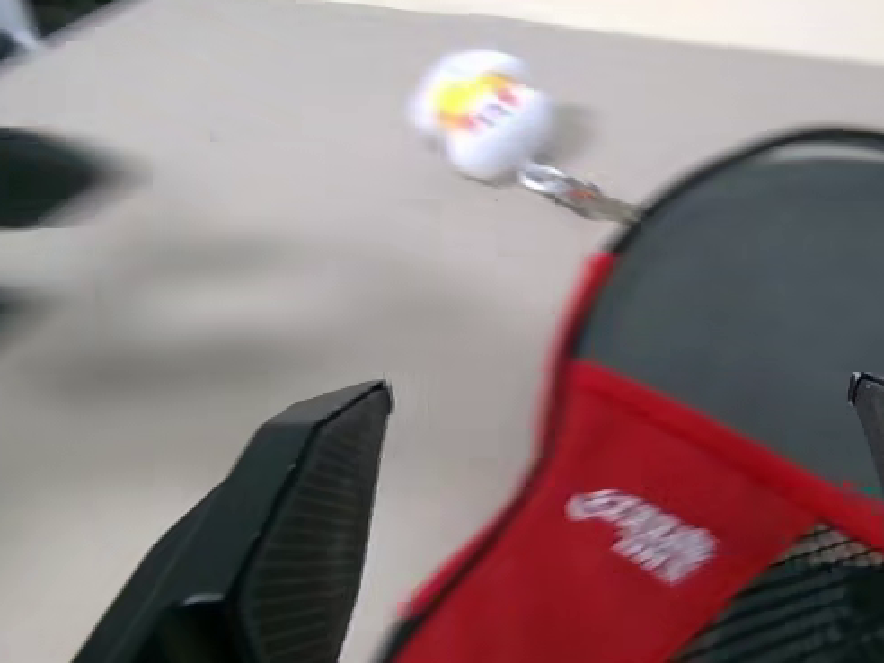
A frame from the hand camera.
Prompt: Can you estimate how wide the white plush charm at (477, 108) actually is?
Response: The white plush charm at (477, 108): about 6.3 centimeters.

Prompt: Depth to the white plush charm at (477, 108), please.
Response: About 31.7 centimeters from the camera.

